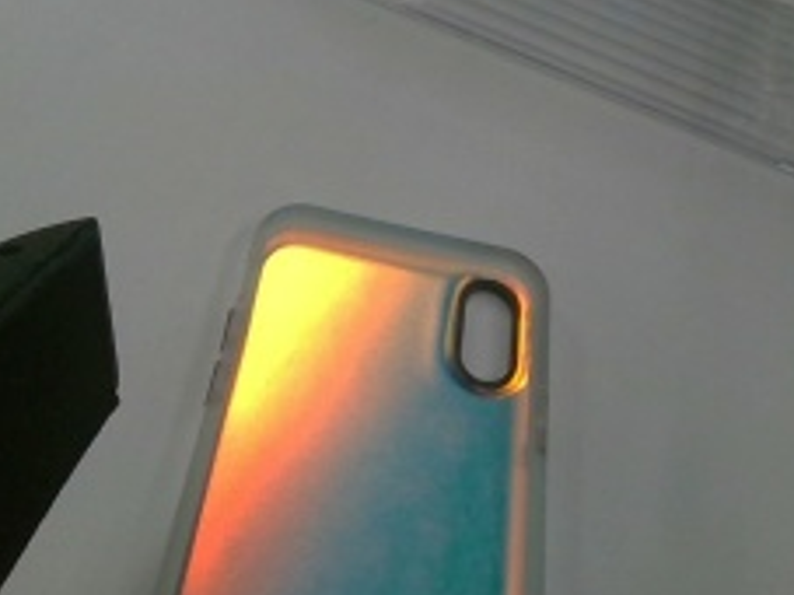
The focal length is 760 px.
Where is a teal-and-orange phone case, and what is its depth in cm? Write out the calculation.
Pixel: (369, 463)
Endpoints: (202, 431), (545, 439)
Span in the image = sqrt((545 - 202)^2 + (439 - 431)^2) = 343 px
Actual span: about 7.8 cm
Depth = focal length * actual span / span in the image = 760 * 7.8 / 343 = 17.3 cm
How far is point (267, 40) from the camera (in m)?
0.231
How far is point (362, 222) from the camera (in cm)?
20.2
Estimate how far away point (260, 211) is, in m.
0.198
